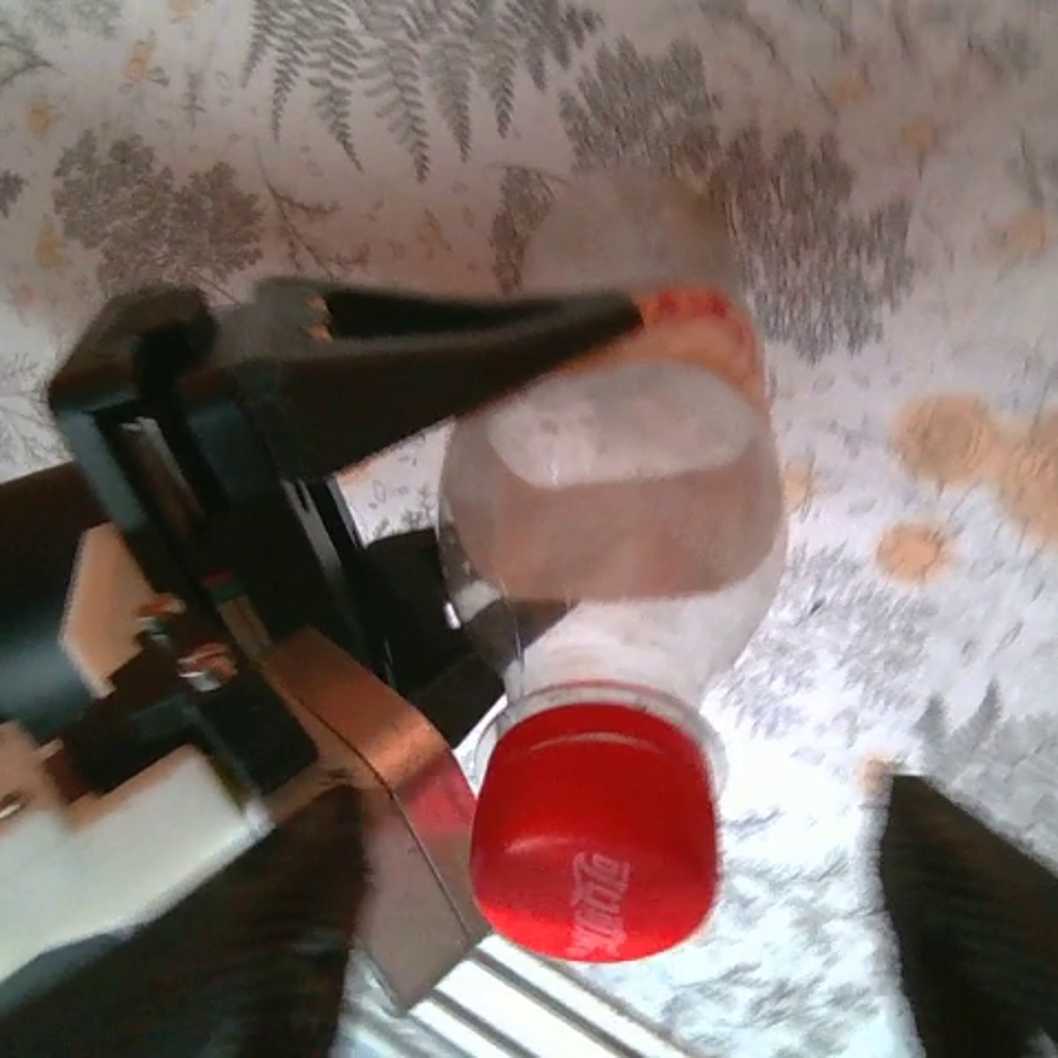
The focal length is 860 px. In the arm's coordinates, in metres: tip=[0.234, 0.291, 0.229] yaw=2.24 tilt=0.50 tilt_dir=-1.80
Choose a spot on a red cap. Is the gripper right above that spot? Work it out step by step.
Red cap: at (594, 849)
Spot straight below the gripper: (623, 824)
Error right in the picture ~ -0.003 m
Error up in the picture ~ -0.002 m
Picture right, in the arm's axes = (cos(yaw), sin(yaw)) = (cos(2.24), sin(2.24)) = (-0.620, 0.784)
Picture up, in the arm's axes = (-sin(yaw), cos(yaw)) = (-0.784, -0.620)
Move = error right * picture right + error up * picture up = -0.003 * (-0.620, 0.784) + (-0.002) * (-0.784, -0.620) = (0.003, -0.001) m
Target = tip + move = (0.234, 0.291) + (0.003, -0.001) = (0.237, 0.290) m
Distance to move = sqrt(0.003**2 + (-0.001)**2) = 0.003 m
Lined up (within 0.02 m)? 0.003 < 0.02, so yes
